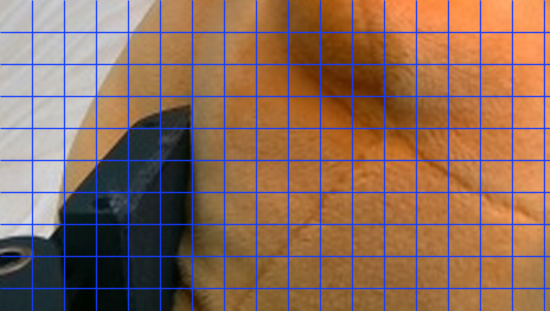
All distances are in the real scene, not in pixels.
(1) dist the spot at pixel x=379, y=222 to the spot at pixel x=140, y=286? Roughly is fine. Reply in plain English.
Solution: Measured in 3D, the distance from the spot at pixel x=379, y=222 to the spot at pixel x=140, y=286 is 3 cm.
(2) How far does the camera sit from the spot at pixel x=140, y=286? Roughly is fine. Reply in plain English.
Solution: The distance between the lens and the spot at pixel x=140, y=286 is 7 cm.
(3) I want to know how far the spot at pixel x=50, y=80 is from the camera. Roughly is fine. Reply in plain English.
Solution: The camera is separated from the spot at pixel x=50, y=80 by 24 cm.
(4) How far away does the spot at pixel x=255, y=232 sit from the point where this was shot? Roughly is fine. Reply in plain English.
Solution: As far as I can tell, the spot at pixel x=255, y=232 is 7 cm from the camera.
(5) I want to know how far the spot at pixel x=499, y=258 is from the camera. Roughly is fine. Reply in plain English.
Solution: From the viewpoint of this photo, the spot at pixel x=499, y=258 is 7 cm away.
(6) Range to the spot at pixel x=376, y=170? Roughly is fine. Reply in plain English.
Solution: The spot at pixel x=376, y=170 has a depth from the camera of 7 cm.
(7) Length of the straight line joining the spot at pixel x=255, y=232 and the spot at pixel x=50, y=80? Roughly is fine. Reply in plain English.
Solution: Taking depth into account, the spot at pixel x=255, y=232 and the spot at pixel x=50, y=80 are 20 cm apart.
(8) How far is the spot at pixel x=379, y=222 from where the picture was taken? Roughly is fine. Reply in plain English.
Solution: As far as I can tell, the spot at pixel x=379, y=222 is 7 cm from the camera.
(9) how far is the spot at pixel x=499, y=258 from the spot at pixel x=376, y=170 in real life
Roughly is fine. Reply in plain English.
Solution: The distance separating the spot at pixel x=376, y=170 and the spot at pixel x=499, y=258 is roughly 2 cm.
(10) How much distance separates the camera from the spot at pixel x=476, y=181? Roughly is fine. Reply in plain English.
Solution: In camera coordinates, the spot at pixel x=476, y=181 has a depth of 7 cm.
